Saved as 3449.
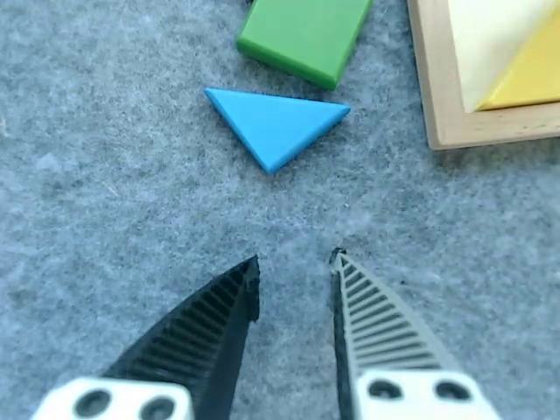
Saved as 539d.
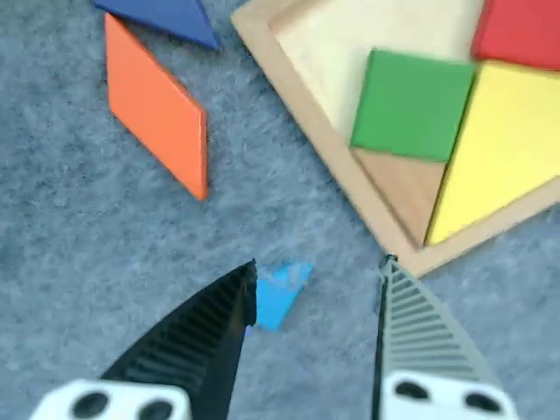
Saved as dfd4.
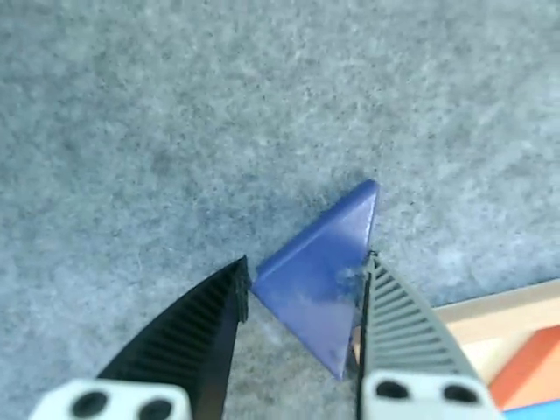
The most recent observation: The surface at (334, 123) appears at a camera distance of 10.9 cm.
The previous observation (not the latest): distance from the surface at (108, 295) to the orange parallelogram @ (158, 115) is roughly 8.3 cm
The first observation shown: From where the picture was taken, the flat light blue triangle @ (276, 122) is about 12.2 cm away.
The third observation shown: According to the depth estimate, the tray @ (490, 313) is 11.7 cm from the camera.
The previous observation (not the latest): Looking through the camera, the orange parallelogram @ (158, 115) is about 14.7 cm away.
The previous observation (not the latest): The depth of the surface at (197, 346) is 9.0 cm.
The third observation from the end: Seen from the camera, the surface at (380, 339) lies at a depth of 8.7 cm.
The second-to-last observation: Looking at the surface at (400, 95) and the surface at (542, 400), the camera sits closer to the surface at (400, 95).
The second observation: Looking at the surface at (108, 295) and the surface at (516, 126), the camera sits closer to the surface at (516, 126).
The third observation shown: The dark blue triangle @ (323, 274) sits 11.6 cm from the camera.
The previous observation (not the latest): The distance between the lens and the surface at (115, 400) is 7.2 cm.
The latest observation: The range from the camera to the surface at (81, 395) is 7.2 cm.
